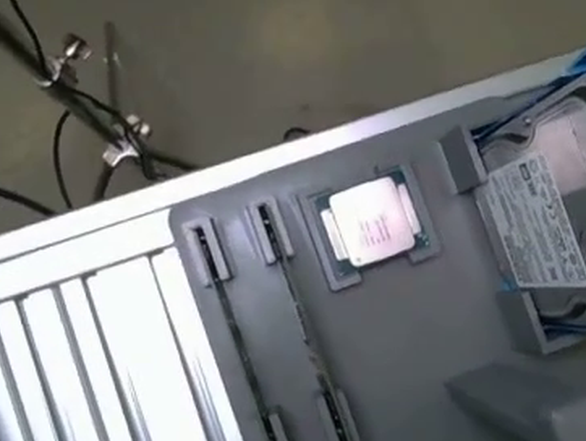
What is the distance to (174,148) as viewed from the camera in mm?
1235

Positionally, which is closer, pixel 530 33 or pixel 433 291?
pixel 433 291

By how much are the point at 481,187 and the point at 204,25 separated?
1.036 m

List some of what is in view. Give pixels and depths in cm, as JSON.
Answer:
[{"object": "slatted tabletop", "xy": [89, 342], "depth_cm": 35.7}, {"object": "grey tray", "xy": [413, 342], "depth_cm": 35.5}, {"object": "processor chip", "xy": [373, 222], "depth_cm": 34.8}]

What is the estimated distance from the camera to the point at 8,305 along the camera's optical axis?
14.00 inches

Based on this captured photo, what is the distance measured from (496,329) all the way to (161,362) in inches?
7.52

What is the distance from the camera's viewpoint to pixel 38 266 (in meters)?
0.359

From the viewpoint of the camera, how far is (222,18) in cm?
127.8

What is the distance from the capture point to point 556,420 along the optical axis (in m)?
0.220

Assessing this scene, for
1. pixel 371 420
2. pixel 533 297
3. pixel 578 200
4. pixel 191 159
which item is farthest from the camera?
pixel 191 159

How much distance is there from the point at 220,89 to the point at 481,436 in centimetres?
101.1

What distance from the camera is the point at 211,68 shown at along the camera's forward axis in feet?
4.141

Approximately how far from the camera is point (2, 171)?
47.56 inches

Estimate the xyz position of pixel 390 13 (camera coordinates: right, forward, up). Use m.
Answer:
(0.196, 1.300, 0.412)

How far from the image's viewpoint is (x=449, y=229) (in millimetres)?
363

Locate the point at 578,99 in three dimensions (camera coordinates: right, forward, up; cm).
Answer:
(10.4, 23.5, 4.4)

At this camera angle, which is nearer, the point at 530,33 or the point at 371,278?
the point at 371,278

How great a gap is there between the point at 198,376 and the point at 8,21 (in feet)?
0.905
